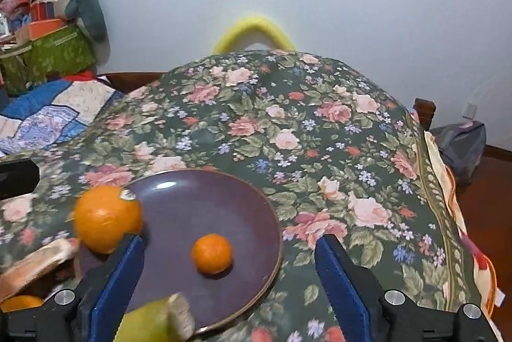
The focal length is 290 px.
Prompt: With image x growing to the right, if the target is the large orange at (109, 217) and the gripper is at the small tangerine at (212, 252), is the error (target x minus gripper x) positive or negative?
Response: negative

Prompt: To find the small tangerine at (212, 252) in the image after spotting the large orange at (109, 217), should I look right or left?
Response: right

